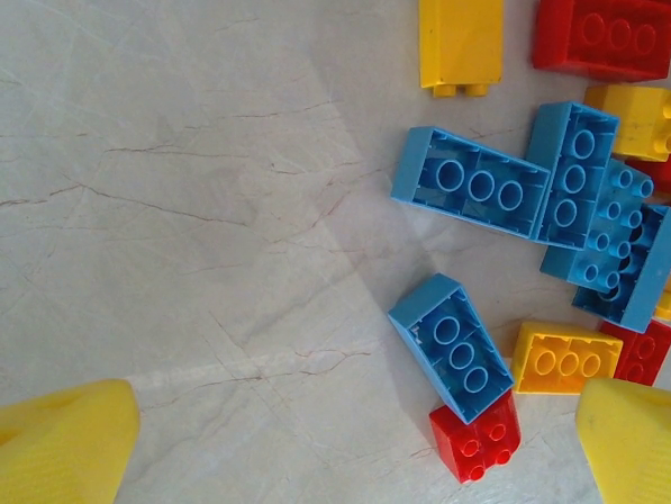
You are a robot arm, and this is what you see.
Q: Would it be a mistake to describe the bigger blue lego near 438,323 as being to the right of the small blue lego near 590,268 in this photo?
A: yes
Q: Starting a slow downward pan at the top of the picture, which would a viewer see before the other: the small blue lego near 590,268 or the red lego near 598,34?
A: the red lego
Q: To lose sight of the red lego near 598,34 as quickly as possible by panning, which way should the camera go, right or left?
A: left
Q: If a strip of tape covers one side edge of the picture far enough to hide the red lego near 598,34 but not the bigger blue lego near 438,323, which edge is it on: right or left?
A: right
Q: Sweeping your eyes across from the left edge, would the small blue lego near 590,268 be seen before or after the midpoint?
A: after
Q: If you spun the picture half a turn, which of the red lego near 598,34 or the small blue lego near 590,268 would sit higher in the frame?
A: the small blue lego
